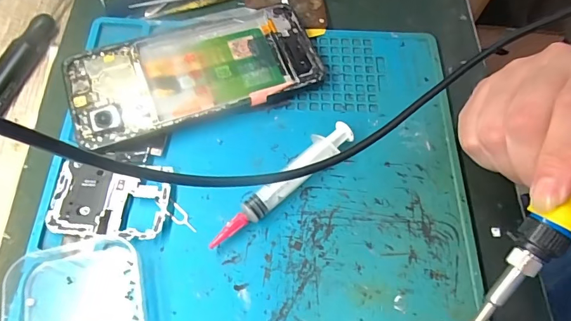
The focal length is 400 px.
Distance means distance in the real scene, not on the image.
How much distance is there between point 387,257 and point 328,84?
12.1 cm

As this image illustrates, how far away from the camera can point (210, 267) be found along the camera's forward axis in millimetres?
218

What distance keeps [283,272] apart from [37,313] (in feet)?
0.42

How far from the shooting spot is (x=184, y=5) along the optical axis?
0.30 metres

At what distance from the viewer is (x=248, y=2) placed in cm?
30.4

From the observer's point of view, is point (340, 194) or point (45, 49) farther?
point (45, 49)

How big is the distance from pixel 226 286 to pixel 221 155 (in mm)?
80

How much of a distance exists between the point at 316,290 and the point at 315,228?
3.4cm

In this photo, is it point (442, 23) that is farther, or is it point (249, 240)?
point (442, 23)

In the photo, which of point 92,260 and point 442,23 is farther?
point 442,23

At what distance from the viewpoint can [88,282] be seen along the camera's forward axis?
0.21 metres

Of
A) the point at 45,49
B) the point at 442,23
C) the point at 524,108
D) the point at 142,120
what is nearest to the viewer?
the point at 524,108

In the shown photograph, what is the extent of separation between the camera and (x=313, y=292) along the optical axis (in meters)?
0.21

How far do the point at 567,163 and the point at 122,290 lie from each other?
0.22 metres

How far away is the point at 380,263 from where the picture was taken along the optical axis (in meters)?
0.22

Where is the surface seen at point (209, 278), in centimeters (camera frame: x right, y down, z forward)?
(-4.2, 6.4, 21.5)

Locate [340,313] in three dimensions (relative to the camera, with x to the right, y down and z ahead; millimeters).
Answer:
(29, 81, 211)

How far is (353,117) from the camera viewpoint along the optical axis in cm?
26.1

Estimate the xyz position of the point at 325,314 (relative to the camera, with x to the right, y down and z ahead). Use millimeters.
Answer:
(21, 82, 210)

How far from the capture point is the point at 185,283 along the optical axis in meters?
0.21

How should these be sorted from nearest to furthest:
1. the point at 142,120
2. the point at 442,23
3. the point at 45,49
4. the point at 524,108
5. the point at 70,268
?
the point at 524,108 < the point at 70,268 < the point at 142,120 < the point at 45,49 < the point at 442,23

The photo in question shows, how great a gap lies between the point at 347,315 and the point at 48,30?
273 millimetres

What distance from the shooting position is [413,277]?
0.22m
